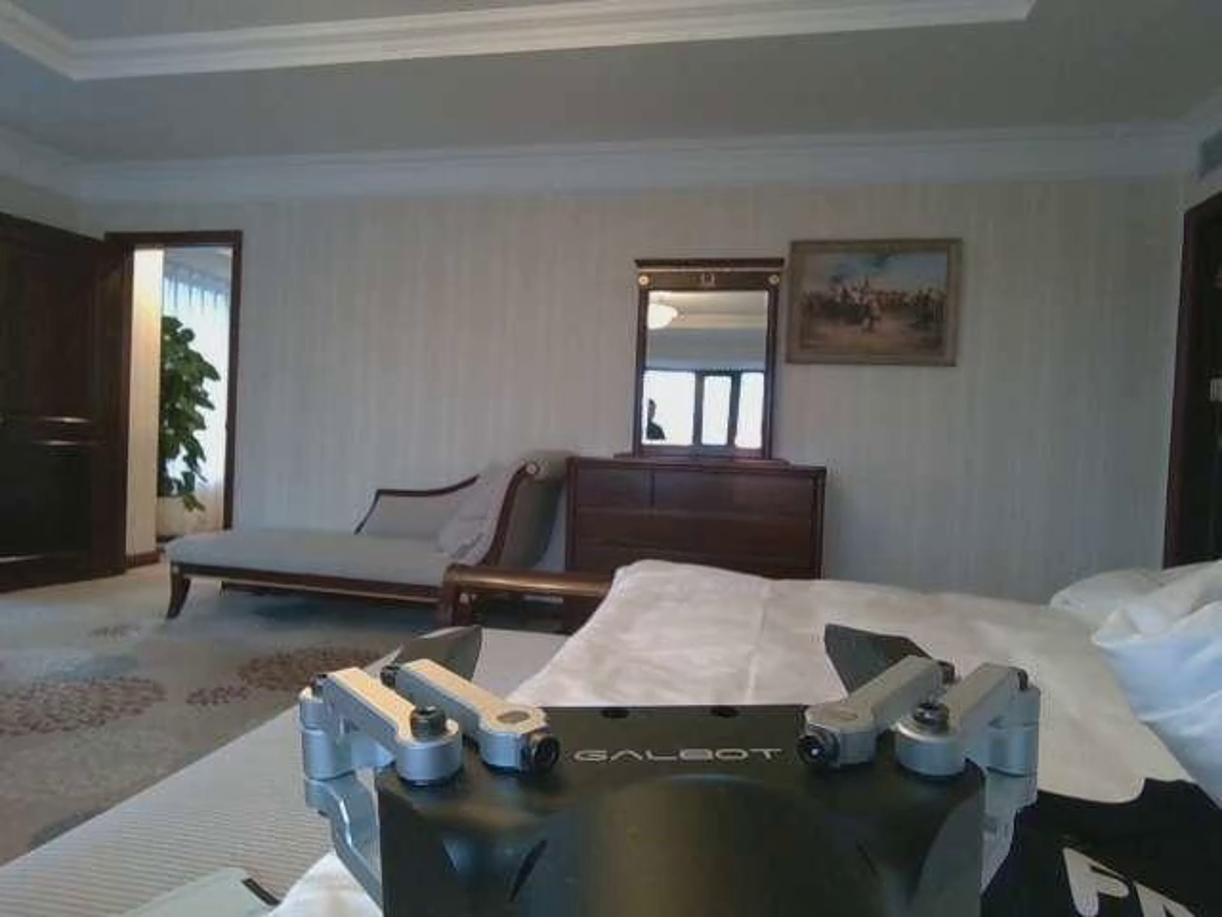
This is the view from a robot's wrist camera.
**I'm curious how wide the framed painting @ (871, 300) is.**
roughly 2.6 feet

**distance from camera to the pillow @ (1159, 640)?**
roughly 1.7 feet

**Next, the distance between the dark dresser @ (749, 516) and the pillow @ (1159, 640).**
roughly 9.2 feet

